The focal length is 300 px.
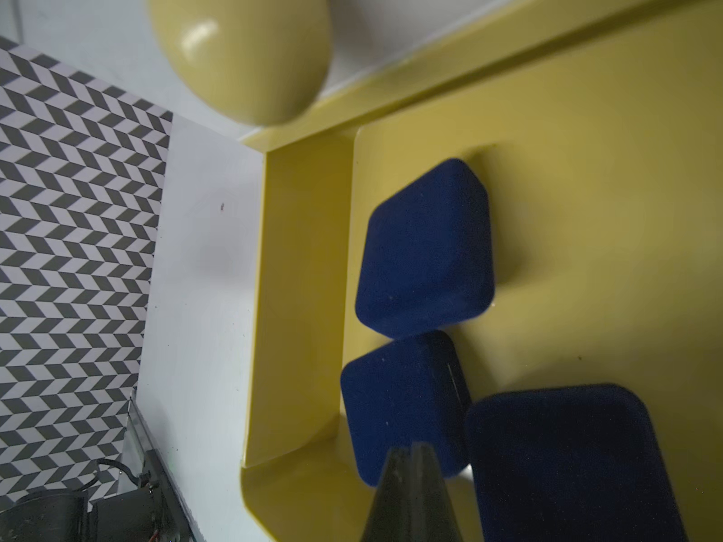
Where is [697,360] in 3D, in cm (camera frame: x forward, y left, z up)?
(7.6, -9.6, -2.4)

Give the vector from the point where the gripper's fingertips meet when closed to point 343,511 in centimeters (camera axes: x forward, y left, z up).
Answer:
(4.5, 2.3, -4.8)

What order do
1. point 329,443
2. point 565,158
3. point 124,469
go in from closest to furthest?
point 565,158 < point 329,443 < point 124,469

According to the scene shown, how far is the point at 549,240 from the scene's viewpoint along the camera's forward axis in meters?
0.106

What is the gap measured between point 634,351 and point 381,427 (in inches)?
3.79

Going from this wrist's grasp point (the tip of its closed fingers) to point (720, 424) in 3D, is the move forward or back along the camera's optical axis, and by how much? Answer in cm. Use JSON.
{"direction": "back", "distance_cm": 2.0}

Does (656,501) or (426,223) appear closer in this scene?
(656,501)

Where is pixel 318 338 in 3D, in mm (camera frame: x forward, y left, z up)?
(173, 23, -36)

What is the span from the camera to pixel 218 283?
35.1 cm

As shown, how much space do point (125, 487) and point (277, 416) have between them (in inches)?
24.78

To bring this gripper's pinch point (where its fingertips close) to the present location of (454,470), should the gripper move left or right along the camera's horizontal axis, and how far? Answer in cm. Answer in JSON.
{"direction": "right", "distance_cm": 1.9}

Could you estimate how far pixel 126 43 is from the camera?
0.088 metres

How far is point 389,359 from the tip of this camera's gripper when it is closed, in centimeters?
4.3

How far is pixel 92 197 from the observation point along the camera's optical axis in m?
0.566

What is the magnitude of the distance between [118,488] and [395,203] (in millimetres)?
786

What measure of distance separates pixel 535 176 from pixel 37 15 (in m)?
0.150

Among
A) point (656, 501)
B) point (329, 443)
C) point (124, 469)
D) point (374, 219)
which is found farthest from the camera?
point (124, 469)

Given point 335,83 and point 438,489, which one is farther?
point 335,83

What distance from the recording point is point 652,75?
0.291ft

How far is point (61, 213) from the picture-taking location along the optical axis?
545 millimetres

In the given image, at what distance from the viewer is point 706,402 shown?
2.90 inches

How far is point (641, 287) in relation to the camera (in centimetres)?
8.6

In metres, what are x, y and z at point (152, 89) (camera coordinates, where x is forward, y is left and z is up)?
(0.111, 0.069, 0.056)

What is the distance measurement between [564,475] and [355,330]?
0.116 metres

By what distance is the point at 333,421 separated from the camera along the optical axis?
178 mm

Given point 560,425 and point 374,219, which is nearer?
point 560,425

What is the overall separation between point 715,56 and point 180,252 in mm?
528
